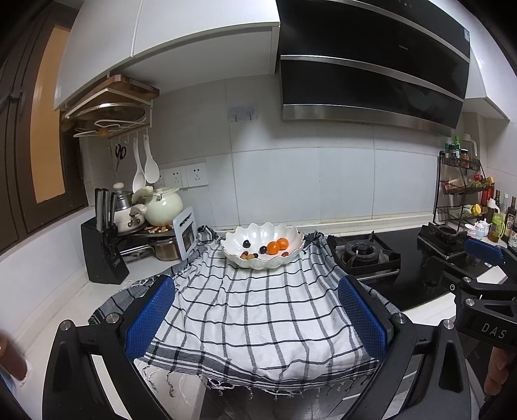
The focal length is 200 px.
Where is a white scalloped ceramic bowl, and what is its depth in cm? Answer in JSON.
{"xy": [259, 235], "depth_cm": 78.1}
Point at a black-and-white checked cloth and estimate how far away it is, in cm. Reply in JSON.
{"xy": [277, 331], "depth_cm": 37.2}
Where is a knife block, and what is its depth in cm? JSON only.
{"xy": [106, 267], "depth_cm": 51.4}
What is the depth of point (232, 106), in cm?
66.7
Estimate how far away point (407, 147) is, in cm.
67.0
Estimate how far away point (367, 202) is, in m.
0.770
